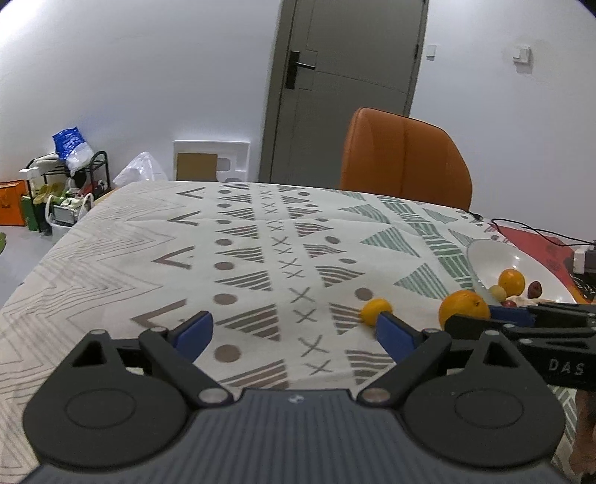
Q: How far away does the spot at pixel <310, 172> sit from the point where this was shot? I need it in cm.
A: 167.5cm
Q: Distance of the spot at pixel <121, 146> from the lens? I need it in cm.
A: 138.5cm
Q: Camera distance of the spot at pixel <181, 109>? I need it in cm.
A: 135.6cm
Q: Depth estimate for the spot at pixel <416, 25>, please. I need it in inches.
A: 47.1in
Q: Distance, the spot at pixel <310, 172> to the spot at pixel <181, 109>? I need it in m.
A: 0.879m
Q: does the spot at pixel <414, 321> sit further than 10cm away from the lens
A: yes
